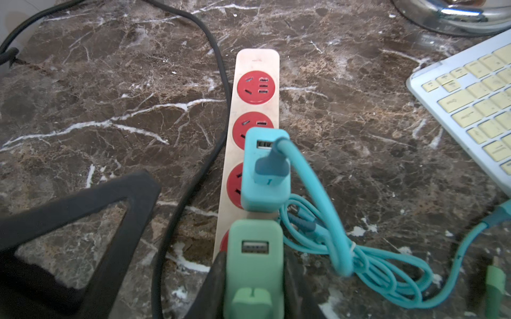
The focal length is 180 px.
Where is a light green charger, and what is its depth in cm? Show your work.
Position in the image: (254, 268)
Edges: (226, 269), (283, 269)
Size in pixels = 283 - 226 = 57 px
Actual size: about 2.5 cm
Distance from the camera = focal length * actual size / size in pixels = 180 * 2.5 / 57 = 7.9 cm
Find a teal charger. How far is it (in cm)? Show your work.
Position in the image: (259, 140)
Edges: (243, 168), (290, 171)
Size in pixels = sqrt((290 - 243)^2 + (171 - 168)^2) = 47 px
Actual size: about 2.4 cm
Distance from the camera = focal length * actual size / size in pixels = 180 * 2.4 / 47 = 9.2 cm
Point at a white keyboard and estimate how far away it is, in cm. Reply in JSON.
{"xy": [462, 88], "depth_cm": 17.6}
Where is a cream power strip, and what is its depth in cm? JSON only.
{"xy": [254, 104], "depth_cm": 16.3}
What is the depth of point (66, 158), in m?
0.209
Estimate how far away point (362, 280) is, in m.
0.134
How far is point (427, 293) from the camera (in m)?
0.130
